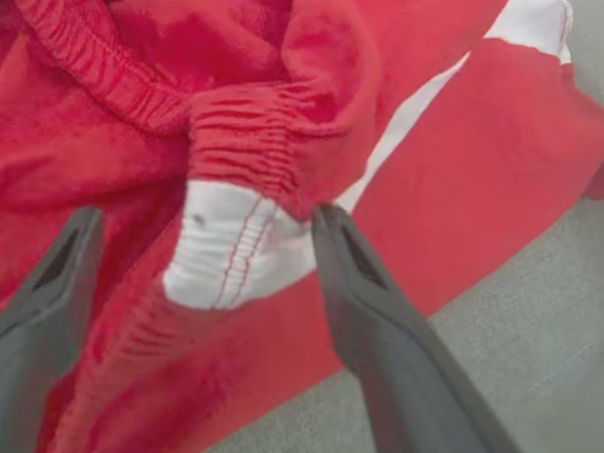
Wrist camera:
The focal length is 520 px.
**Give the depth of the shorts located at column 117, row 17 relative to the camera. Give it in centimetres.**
Around 14.9cm

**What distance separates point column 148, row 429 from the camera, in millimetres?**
Around 128mm

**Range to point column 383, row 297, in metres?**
Around 0.086m

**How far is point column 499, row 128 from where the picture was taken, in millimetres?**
Around 229mm

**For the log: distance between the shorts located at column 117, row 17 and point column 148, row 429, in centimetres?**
Around 12.1cm

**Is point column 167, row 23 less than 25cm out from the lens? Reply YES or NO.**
YES

